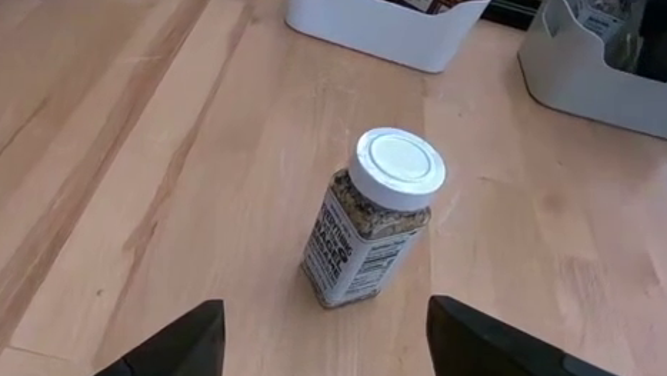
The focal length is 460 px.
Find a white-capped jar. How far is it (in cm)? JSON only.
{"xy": [373, 215], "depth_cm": 22.3}
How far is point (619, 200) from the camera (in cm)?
40.5
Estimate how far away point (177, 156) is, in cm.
34.2
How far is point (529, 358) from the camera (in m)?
0.07
